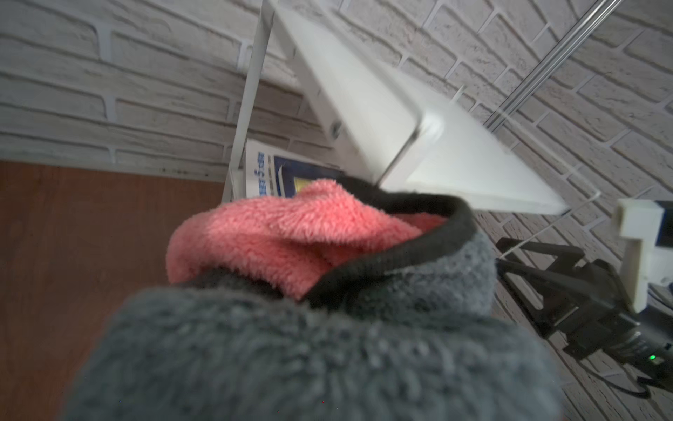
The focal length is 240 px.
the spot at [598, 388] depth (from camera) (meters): 0.535
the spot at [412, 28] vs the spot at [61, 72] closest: spot at [61, 72]
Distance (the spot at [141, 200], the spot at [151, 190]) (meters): 0.025
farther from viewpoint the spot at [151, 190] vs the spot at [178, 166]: spot at [178, 166]
